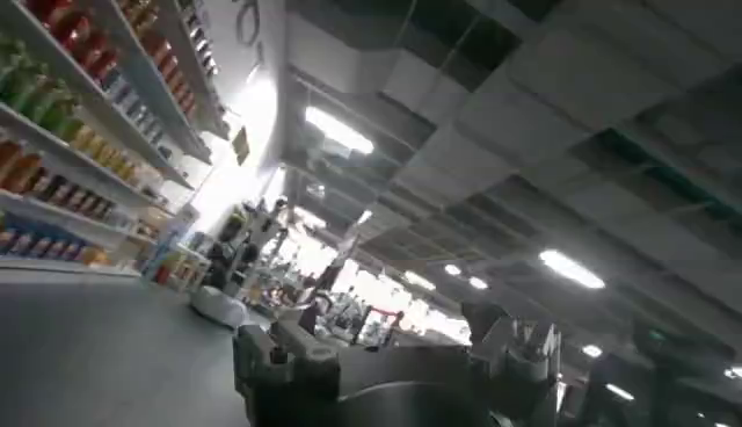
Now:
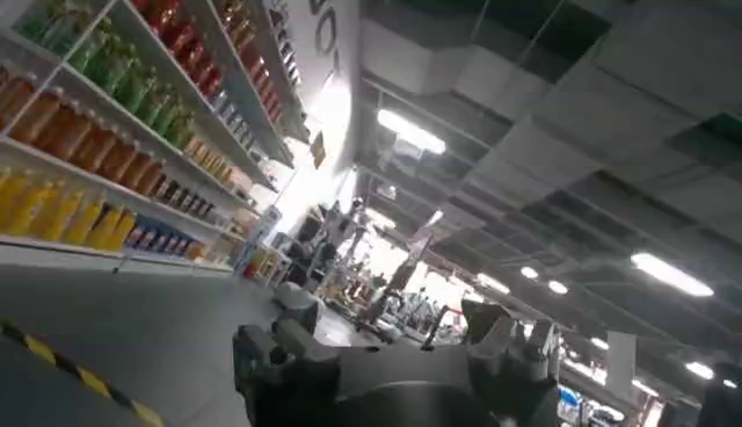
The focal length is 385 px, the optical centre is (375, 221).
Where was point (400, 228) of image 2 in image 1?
[330, 227]
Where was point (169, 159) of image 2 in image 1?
[50, 151]
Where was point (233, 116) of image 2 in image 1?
[135, 105]
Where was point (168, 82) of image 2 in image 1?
[44, 61]
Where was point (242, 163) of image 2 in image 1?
[149, 157]
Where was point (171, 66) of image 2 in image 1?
[45, 42]
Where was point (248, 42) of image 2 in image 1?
[150, 23]
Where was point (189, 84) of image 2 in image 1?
[73, 65]
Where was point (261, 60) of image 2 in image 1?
[167, 46]
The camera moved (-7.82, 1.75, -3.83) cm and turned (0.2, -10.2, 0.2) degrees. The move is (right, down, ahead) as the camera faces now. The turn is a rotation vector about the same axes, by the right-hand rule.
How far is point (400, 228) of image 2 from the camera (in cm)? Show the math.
Same point in image 1: (330, 227)
Lens distortion: small
Corrected for the turn = (330, 227) rotated by (-0.2, 10.2, -0.2) degrees = (399, 228)
Disparity in x = 399 - 400 = -1 px, too small to triangulate
Estimated depth ~ 1026.5 cm
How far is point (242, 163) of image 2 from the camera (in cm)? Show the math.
Same point in image 1: (149, 157)
Lens distortion: small
Corrected for the turn = (149, 157) rotated by (-0.2, 10.2, -0.2) degrees = (233, 164)
Disparity in x = 233 - 242 = -9 px, too small to triangulate
Estimated depth ~ 347.5 cm
